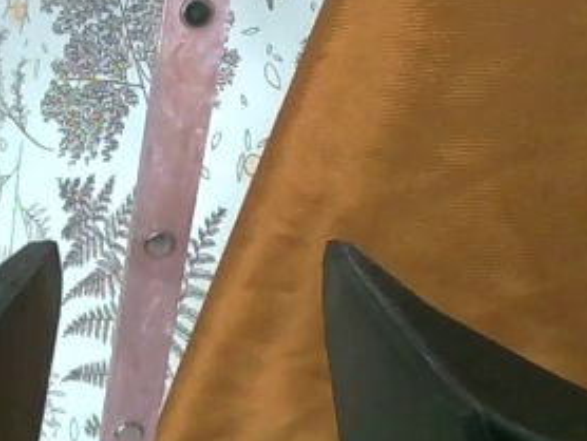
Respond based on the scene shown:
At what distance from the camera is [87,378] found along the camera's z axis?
325 millimetres

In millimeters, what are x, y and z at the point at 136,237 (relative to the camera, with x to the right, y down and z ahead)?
(-32, 3, 166)

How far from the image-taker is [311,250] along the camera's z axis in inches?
10.77

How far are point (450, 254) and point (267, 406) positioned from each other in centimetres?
7.9

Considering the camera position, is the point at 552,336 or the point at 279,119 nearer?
the point at 552,336

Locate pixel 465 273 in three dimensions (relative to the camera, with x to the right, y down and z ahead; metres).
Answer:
(0.049, 0.015, 0.248)

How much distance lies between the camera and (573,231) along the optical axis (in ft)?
0.768

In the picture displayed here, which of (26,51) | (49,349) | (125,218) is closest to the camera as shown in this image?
(49,349)

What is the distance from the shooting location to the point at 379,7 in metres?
0.266

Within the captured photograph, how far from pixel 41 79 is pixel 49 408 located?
0.142 meters

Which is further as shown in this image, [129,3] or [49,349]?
[129,3]

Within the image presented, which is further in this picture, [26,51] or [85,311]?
[26,51]

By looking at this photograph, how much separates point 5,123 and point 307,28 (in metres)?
0.161

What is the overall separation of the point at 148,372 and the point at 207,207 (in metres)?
0.129

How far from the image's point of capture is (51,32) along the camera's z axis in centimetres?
35.8

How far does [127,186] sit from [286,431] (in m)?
0.114

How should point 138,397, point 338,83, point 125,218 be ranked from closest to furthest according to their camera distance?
point 138,397
point 338,83
point 125,218

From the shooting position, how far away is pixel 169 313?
174mm

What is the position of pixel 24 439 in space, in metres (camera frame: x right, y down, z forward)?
(-0.038, 0.031, 0.115)

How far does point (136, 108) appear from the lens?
0.325 metres

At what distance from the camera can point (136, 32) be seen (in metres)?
0.329

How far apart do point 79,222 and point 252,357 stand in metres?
0.102

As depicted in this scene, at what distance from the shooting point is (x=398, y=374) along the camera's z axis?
3.67 inches
